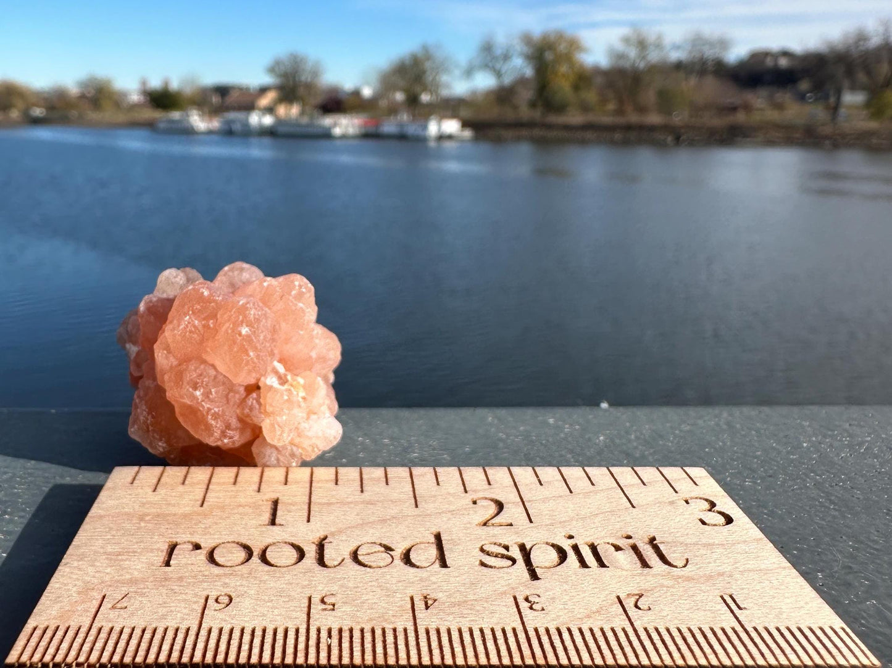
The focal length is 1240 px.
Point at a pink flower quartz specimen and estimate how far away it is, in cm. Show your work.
Location: (232, 369)
Opposite edges: (121, 323), (339, 423)
Size in pixels = √((339 − 121)² + (423 − 323)²) = 240 px
Actual size ≈ 3.2 cm
Depth = focal length × actual size / size in pixels = 1240 × 3.2 / 240 = 16.5 cm
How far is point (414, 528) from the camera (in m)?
0.161
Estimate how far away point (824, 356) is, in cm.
19.0
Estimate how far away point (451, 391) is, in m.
0.183
